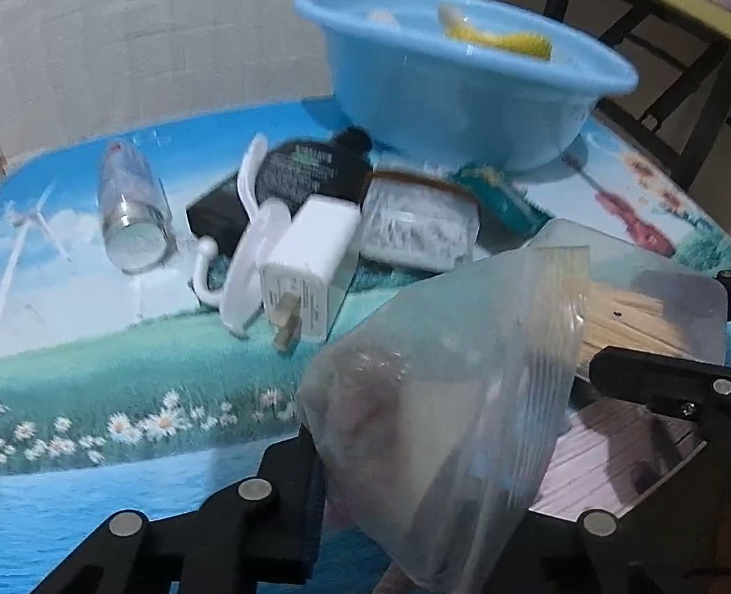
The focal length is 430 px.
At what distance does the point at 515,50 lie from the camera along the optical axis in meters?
0.184

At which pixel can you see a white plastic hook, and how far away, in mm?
[232,278], 158 mm

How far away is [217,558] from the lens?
0.058 metres

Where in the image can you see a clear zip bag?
[446, 389]

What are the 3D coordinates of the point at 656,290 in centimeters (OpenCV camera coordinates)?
(12.3, -0.3, 14.9)

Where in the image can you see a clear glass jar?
(134, 216)

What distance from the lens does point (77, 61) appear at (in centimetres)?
51.2

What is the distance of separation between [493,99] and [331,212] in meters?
0.119

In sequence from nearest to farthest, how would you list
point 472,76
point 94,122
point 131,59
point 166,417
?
point 166,417, point 472,76, point 131,59, point 94,122

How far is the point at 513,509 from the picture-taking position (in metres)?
0.064

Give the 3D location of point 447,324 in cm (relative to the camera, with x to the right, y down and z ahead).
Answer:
(1.6, 0.5, 8.2)

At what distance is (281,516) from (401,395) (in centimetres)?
3.3

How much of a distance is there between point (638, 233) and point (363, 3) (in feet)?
0.976

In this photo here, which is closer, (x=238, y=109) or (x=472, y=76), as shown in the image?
(x=472, y=76)

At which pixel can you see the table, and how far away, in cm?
(44, 389), 14.2 cm

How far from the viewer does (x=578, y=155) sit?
0.322 meters

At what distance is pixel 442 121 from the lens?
0.759ft

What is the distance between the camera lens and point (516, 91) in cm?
20.0

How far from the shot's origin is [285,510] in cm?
7.4

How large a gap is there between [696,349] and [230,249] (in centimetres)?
21.2

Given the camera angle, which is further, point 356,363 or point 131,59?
point 131,59
